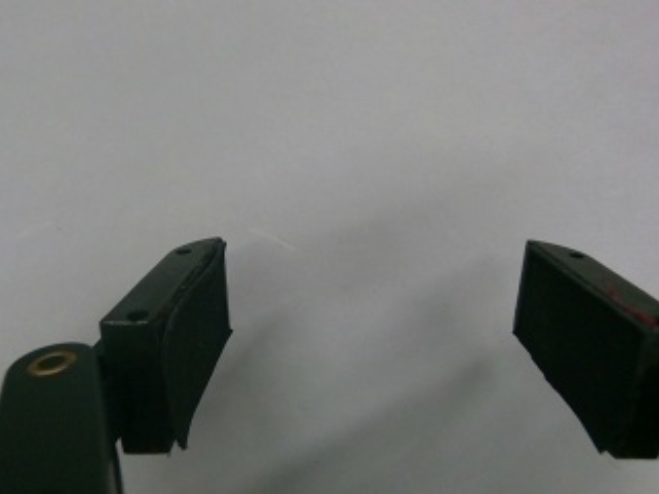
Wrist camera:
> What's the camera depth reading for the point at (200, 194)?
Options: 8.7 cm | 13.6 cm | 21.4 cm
13.6 cm
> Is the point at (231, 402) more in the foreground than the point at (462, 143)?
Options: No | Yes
Yes
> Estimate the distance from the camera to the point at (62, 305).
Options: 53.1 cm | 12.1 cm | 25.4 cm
12.1 cm
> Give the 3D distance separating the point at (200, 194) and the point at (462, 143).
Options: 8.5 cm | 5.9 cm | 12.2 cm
8.5 cm
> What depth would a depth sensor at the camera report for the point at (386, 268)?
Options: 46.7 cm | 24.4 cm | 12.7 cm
12.7 cm
